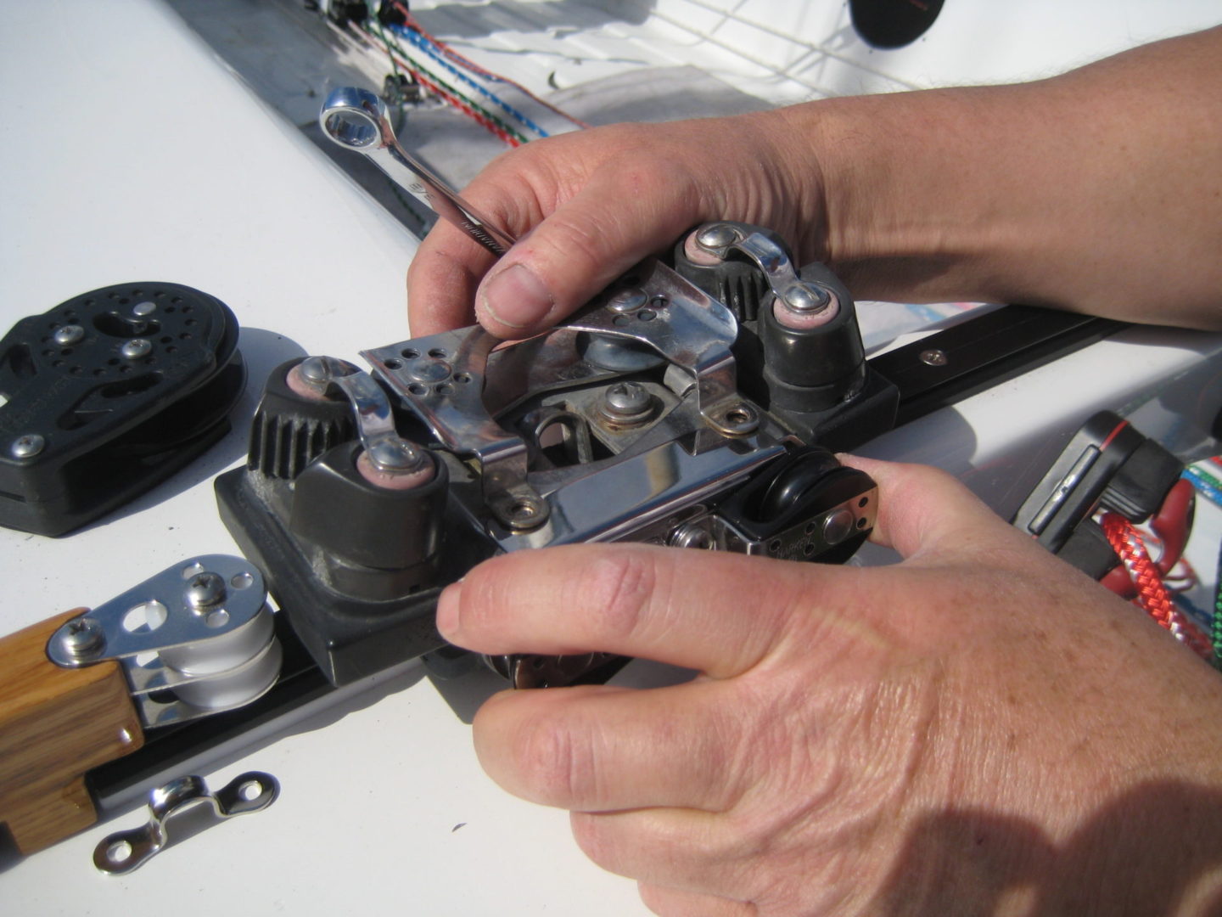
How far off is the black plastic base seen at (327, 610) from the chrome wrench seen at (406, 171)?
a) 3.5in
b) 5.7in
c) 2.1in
b)

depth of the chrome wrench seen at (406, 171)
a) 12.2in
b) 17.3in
b)

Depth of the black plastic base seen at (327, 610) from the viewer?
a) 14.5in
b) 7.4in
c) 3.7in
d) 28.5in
a)

